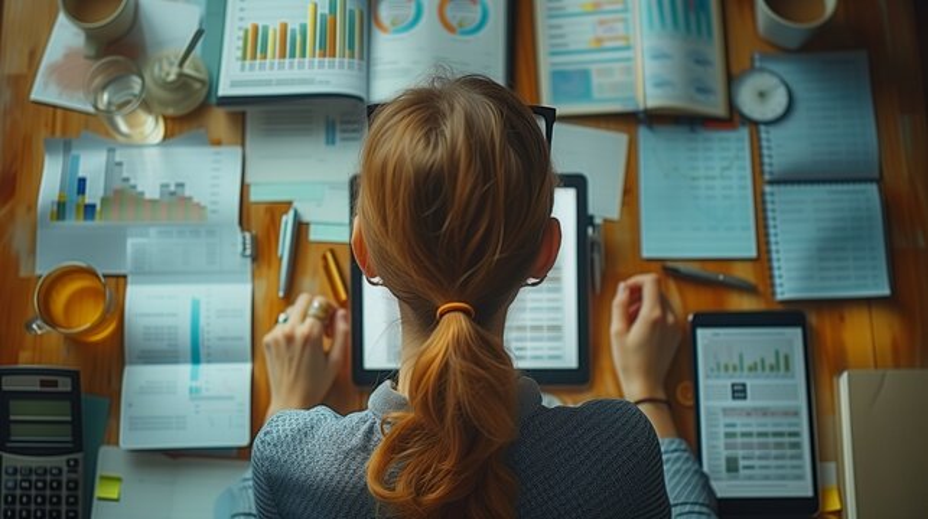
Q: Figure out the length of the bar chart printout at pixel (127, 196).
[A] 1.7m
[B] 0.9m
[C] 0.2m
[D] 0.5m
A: [C]
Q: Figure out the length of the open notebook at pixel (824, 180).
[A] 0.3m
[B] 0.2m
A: [A]
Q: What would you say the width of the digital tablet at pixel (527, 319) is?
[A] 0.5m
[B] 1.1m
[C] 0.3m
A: [C]
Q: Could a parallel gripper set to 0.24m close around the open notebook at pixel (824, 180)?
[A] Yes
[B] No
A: [A]
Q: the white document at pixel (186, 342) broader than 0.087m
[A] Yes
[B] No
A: [A]
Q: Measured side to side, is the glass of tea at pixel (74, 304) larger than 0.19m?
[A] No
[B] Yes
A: [A]
